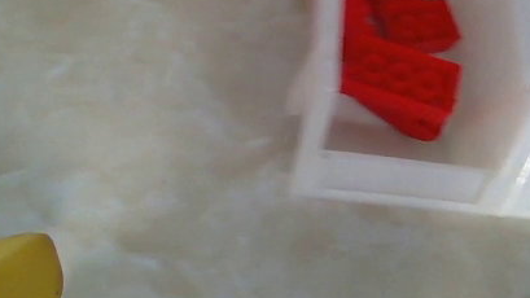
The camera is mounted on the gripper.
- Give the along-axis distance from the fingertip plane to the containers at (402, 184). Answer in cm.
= 14.7
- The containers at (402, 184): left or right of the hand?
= right
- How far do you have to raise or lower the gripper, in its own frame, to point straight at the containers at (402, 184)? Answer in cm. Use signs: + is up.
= -9.6
